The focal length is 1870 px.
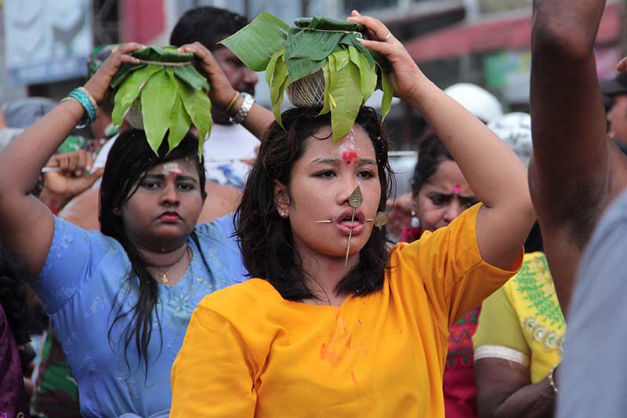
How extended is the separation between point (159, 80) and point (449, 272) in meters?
1.91

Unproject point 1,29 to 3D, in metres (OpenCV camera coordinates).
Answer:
(-6.27, -3.61, 37.69)

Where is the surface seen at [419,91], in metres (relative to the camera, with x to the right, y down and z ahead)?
(0.30, -0.33, 5.22)

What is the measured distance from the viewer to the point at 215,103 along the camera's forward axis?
730 cm

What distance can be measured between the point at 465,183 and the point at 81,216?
5.65 feet

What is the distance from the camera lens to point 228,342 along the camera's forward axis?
4.54 m

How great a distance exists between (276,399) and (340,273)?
675 millimetres

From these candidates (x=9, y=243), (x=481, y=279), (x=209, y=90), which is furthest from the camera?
(x=209, y=90)

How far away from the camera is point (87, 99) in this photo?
6.55 meters

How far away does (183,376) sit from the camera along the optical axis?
4.57 metres

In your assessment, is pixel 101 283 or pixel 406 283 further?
pixel 101 283

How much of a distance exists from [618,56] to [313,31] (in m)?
18.0

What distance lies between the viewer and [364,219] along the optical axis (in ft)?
16.3

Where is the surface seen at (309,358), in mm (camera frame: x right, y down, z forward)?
(-11, 365, 4570)

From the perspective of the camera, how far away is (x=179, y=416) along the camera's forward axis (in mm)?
4535

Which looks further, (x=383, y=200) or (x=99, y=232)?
(x=99, y=232)

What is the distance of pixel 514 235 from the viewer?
191 inches

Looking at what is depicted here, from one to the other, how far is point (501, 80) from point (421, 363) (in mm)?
22924

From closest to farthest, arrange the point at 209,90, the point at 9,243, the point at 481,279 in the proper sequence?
the point at 481,279 → the point at 9,243 → the point at 209,90

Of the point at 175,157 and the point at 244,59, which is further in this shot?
the point at 175,157

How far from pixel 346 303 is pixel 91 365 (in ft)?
4.98

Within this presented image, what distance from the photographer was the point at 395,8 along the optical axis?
110ft

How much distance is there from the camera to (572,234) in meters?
3.47
